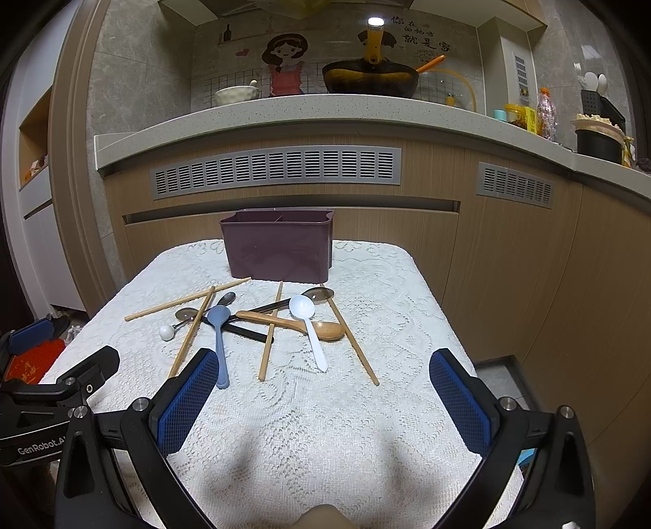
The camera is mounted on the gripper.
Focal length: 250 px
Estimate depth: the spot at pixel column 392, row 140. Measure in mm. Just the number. 446
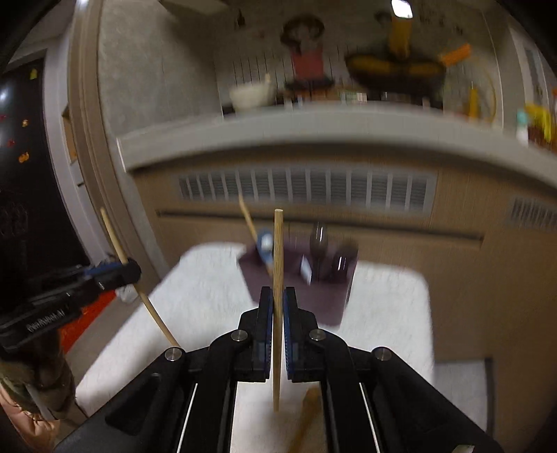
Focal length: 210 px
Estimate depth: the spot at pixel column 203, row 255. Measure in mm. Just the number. 556
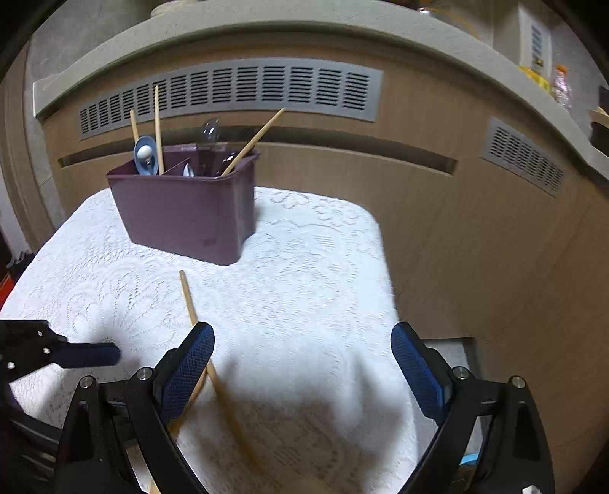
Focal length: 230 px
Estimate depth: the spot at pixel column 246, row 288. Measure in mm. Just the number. 226
